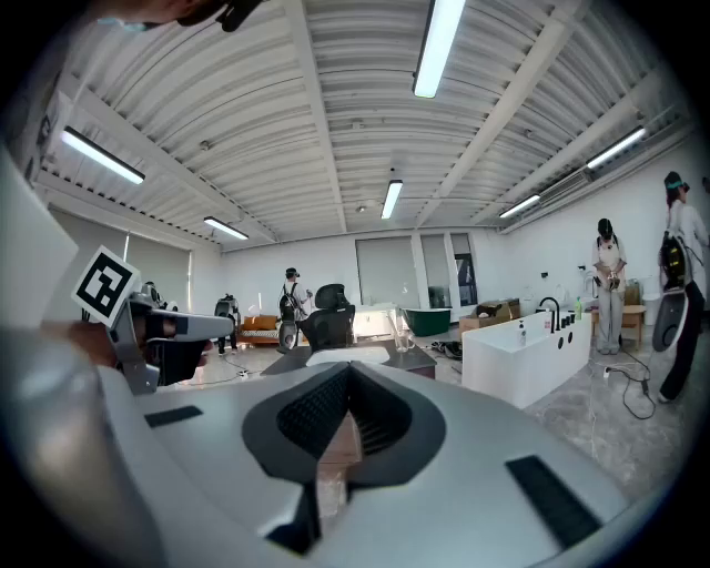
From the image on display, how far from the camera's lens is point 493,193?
2773mm

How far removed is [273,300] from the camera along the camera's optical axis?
13.839ft

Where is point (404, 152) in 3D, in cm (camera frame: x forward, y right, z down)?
(190.5, 66.4, -176.7)

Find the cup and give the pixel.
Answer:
(403, 335)

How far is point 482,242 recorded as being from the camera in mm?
4195

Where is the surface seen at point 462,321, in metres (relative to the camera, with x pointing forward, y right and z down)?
(2.826, 2.018, 0.745)

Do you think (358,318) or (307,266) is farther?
(307,266)

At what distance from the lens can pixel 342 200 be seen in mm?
3013

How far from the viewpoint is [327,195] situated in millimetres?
2821

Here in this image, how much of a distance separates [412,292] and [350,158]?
3.41m

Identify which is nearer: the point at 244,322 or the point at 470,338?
the point at 470,338

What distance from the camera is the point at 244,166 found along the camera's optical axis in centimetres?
176.1

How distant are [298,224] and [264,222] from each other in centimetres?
80.7

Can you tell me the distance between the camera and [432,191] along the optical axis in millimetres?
2869

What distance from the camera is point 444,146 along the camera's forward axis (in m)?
1.75

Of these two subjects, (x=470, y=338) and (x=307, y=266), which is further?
(x=307, y=266)

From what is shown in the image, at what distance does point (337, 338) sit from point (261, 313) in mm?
3806

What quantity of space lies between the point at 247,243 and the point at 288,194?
2.53 m
